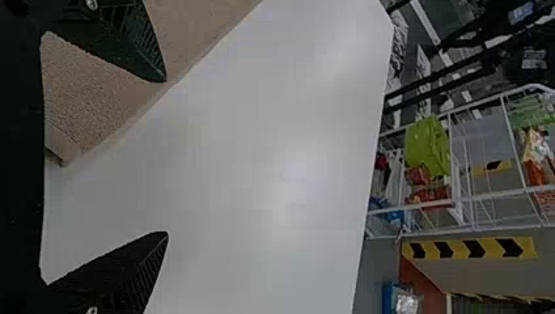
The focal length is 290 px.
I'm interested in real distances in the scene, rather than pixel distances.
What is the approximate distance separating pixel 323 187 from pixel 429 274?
7.760ft

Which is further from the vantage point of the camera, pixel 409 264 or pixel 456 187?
pixel 409 264

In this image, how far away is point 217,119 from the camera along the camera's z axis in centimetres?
33.7

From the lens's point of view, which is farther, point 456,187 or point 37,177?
point 456,187

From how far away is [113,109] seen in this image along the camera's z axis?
0.26 metres

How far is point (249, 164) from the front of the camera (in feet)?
1.15

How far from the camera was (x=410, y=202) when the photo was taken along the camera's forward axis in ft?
5.21

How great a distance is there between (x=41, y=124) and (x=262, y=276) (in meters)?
0.28

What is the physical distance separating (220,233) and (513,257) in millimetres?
2143

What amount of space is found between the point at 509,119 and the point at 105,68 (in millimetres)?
1895

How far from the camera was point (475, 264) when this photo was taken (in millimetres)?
1961

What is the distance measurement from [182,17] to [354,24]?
1.607ft

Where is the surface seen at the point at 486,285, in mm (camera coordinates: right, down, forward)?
(1571, 1001, 2163)

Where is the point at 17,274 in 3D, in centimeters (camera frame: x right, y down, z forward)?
(-7.6, 3.4, 8.1)

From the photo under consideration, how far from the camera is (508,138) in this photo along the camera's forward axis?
2.03 m

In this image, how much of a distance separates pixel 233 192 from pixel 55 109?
0.18 meters

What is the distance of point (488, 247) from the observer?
1.82m

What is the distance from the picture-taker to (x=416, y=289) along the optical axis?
2215 millimetres

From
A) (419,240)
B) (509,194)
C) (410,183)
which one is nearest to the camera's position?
(509,194)

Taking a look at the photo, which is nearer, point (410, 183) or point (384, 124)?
point (410, 183)

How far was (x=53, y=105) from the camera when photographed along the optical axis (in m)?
0.23

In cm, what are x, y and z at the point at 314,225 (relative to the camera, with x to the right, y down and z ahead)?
(4.7, 9.9, 40.3)

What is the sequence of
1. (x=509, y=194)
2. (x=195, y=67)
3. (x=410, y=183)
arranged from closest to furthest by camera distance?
(x=195, y=67)
(x=509, y=194)
(x=410, y=183)
